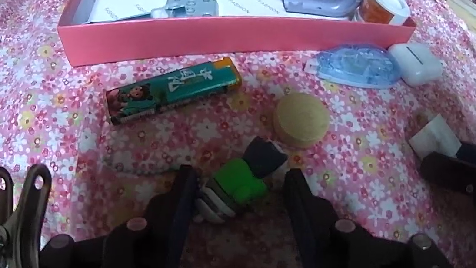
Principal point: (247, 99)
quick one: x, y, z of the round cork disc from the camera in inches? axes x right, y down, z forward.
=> (1.3, 0.3, 5.4)
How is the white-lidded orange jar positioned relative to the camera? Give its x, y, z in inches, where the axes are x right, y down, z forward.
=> (4.5, -3.1, 6.9)
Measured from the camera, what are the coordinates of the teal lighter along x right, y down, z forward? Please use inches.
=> (-1.4, -0.4, 5.6)
